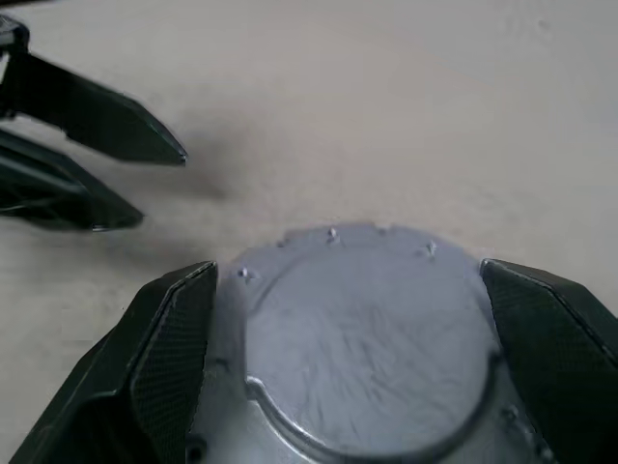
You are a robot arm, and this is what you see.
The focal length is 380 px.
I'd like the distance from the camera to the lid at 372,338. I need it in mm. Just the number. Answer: 86
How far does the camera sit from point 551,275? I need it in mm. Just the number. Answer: 83
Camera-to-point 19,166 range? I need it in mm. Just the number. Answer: 98
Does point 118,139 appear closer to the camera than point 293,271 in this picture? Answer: No
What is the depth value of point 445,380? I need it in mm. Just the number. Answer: 79
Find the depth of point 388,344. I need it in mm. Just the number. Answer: 85
